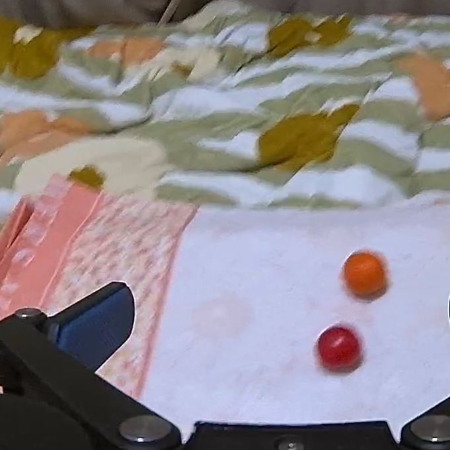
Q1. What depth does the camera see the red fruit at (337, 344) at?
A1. Its depth is about 32.9cm.

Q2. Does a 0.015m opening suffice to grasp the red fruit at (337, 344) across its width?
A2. no

